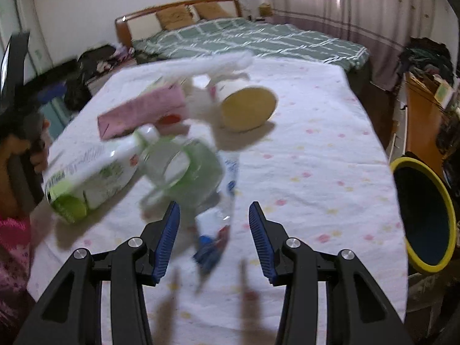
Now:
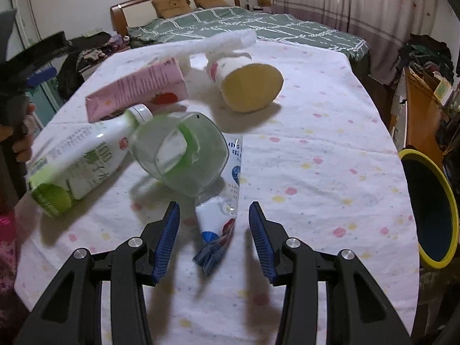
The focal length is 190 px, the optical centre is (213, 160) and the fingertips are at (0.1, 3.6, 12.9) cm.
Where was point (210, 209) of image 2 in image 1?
[208, 217]
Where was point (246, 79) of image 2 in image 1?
[242, 102]
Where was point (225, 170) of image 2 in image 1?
[222, 185]
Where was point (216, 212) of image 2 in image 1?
[213, 220]
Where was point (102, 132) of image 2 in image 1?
[114, 151]
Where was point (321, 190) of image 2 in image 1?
[309, 201]
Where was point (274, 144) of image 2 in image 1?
[267, 161]
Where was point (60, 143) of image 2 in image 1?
[75, 159]
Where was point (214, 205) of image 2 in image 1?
[211, 214]
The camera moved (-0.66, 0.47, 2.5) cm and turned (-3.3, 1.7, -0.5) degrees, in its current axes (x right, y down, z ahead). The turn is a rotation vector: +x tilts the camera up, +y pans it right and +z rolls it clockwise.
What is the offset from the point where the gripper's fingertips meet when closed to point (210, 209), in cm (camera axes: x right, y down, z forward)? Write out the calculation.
Same point in image 1: (208, 217)
Lens distortion: small
Corrected for the turn = (208, 217) rotated by (3.3, -1.7, 0.5) degrees = (202, 205)
Disparity in x = 202 - 210 = -8 px, too small to triangulate
Depth by eye ≈ 11.6 cm
Right of the camera = (x - centre x) * depth / focal length = (210 - 213) * 11.6 / 190 = -0.2 cm
Down from the camera = (y - centre y) * depth / focal length = (209 - 160) * 11.6 / 190 = 3.0 cm
Offset = (right, down, depth) - fingertips = (-0.2, 3.0, 11.6) - (0.1, 3.6, 12.9) = (-0.3, -0.6, -1.3) cm
Between the fingers? yes
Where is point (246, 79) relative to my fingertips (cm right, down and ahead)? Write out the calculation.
Same point in image 1: (242, 102)
Lens distortion: too large to triangulate
Depth by eye ≈ 18.9 cm
Right of the camera ≈ 3.6 cm
Down from the camera ≈ -8.6 cm
Offset = (right, down, depth) - fingertips = (3.6, -8.6, 18.9) - (0.1, 3.6, 12.9) = (3.5, -12.2, 6.0) cm
Between the fingers? no
